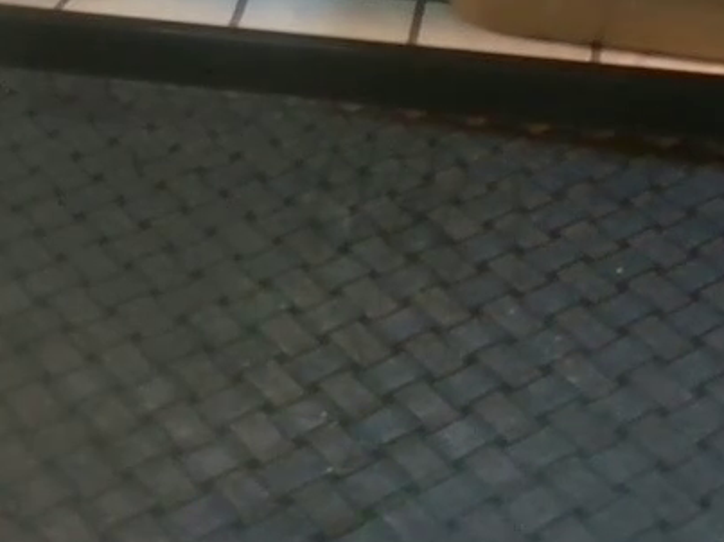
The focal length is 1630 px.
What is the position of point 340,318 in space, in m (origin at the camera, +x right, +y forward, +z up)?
(-0.005, 0.345, -0.010)

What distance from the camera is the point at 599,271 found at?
14.17 inches

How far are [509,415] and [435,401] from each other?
0.049ft

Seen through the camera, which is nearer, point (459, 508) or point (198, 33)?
point (459, 508)

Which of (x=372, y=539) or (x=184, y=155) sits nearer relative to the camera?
(x=372, y=539)

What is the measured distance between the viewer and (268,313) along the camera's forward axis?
0.346 meters

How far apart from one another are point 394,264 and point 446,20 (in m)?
0.109

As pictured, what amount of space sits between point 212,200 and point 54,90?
6.1 cm

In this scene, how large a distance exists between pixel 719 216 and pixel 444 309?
2.87 inches

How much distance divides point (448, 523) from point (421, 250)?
79mm

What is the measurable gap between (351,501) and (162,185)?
0.106 metres

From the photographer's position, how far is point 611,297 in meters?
0.353

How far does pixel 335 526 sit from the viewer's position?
0.302 m

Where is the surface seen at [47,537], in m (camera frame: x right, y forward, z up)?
(-0.058, 0.299, -0.049)

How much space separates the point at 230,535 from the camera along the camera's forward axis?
300 mm

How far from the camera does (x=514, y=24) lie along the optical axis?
43.6 cm

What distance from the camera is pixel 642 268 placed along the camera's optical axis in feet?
1.182

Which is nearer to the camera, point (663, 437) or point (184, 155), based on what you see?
point (663, 437)

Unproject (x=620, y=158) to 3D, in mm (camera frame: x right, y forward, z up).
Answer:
(62, 391, 27)

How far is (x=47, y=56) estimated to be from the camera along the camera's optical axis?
1.348 feet

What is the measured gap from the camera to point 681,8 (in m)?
0.417
